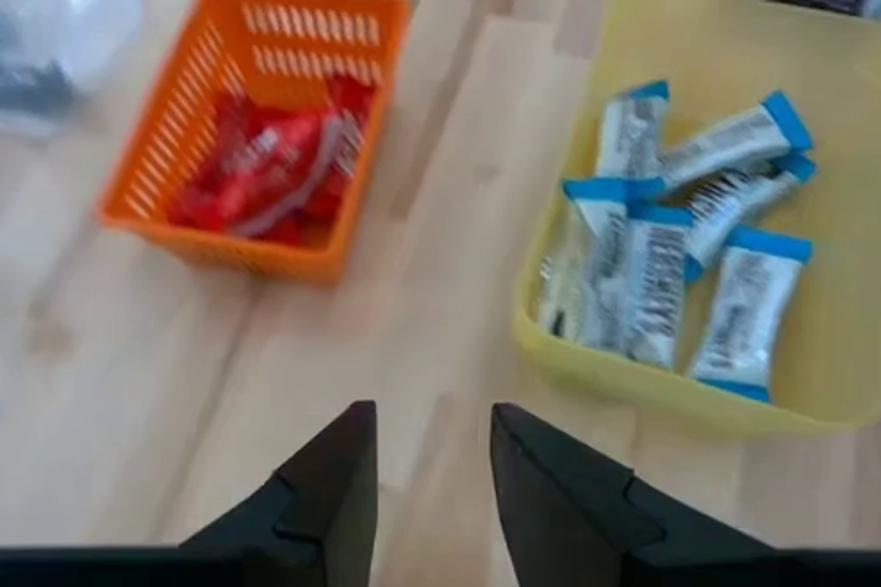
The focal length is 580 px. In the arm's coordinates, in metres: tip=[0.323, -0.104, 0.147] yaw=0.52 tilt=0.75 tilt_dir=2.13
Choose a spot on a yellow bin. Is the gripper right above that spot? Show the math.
Yellow bin: pixel (732, 50)
Spot straight below the gripper: (420, 509)
Error right in the image ≈ 0.154 m
Error up in the image ≈ 0.205 m
Image right, in the arm's axes = (cos(yaw), sin(yaw)) = (cos(0.52), sin(0.52)) = (0.868, 0.497)
Image up, in the arm's axes = (-sin(yaw), cos(yaw)) = (-0.497, 0.868)
Move = error right × image right + error up × image up = 0.154 × (0.868, 0.497) + 0.205 × (-0.497, 0.868) = (0.032, 0.254) m
Goal = tip + move = (0.323, -0.104) + (0.032, 0.254) = (0.355, 0.150) m
Distance to move = √(0.032² + 0.254²) = 0.256 m
Lined up (within 0.02 m)? 0.256 ≥ 0.02, so no
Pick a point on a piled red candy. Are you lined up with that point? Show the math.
Piled red candy: pixel (268, 184)
Spot straight below the gripper: (420, 509)
Error right in the image ≈ -0.069 m
Error up in the image ≈ 0.145 m
Image right, in the arm's axes = (cos(yaw), sin(yaw)) = (cos(0.52), sin(0.52)) = (0.868, 0.497)
Image up, in the arm's axes = (-sin(yaw), cos(yaw)) = (-0.497, 0.868)
Move = error right × image right + error up × image up = -0.069 × (0.868, 0.497) + 0.145 × (-0.497, 0.868) = (-0.132, 0.092) m
Goal = tip + move = (0.323, -0.104) + (-0.132, 0.092) = (0.191, -0.012) m
Distance to move = √((-0.132)² + 0.092²) = 0.161 m
Lined up (within 0.02 m)? 0.161 ≥ 0.02, so no
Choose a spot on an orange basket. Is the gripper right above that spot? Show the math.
Orange basket: pixel (261, 50)
Spot straight below the gripper: (420, 509)
Error right in the image ≈ -0.085 m
Error up in the image ≈ 0.247 m
Image right, in the arm's axes = (cos(yaw), sin(yaw)) = (cos(0.52), sin(0.52)) = (0.868, 0.497)
Image up, in the arm's axes = (-sin(yaw), cos(yaw)) = (-0.497, 0.868)
Move = error right × image right + error up × image up = -0.085 × (0.868, 0.497) + 0.247 × (-0.497, 0.868) = (-0.197, 0.172) m
Goal = tip + move = (0.323, -0.104) + (-0.197, 0.172) = (0.126, 0.068) m
Distance to move = √((-0.197)² + 0.172²) = 0.262 m
Lined up (within 0.02 m)? 0.262 ≥ 0.02, so no
